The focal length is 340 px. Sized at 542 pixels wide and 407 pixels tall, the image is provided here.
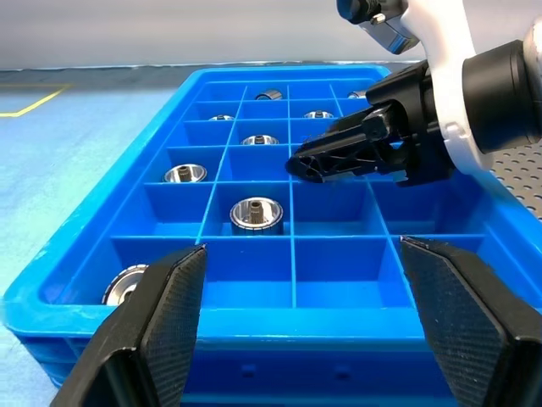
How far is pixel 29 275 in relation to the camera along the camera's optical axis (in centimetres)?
13.6

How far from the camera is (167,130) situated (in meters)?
0.270

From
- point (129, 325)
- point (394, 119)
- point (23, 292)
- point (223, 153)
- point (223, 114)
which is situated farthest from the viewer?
point (223, 114)

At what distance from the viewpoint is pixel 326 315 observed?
0.389ft

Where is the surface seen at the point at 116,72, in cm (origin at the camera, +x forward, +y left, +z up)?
(59.6, 27.9, 23.9)

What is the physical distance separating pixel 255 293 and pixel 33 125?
0.404 m

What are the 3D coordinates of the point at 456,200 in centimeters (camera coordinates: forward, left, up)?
(20.4, -11.3, 0.3)

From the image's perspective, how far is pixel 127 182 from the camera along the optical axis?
204 millimetres

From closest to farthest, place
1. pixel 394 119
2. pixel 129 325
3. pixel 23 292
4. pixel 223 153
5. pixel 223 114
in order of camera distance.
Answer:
1. pixel 129 325
2. pixel 23 292
3. pixel 394 119
4. pixel 223 153
5. pixel 223 114

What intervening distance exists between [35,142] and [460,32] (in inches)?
17.04

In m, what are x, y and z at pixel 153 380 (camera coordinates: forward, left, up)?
(0.063, 0.023, -0.034)

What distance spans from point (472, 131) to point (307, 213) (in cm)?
11.4

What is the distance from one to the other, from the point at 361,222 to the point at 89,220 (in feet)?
0.550

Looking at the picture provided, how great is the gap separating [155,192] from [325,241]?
0.403 ft

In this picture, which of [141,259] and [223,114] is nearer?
[141,259]

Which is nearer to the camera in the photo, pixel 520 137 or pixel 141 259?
pixel 520 137

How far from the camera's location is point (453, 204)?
0.207m

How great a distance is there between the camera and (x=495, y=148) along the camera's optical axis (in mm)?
155

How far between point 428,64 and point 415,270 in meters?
0.120

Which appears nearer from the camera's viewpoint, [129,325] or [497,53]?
[129,325]

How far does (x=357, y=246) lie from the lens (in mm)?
179

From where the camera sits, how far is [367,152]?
18.7cm

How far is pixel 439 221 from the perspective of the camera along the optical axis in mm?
224
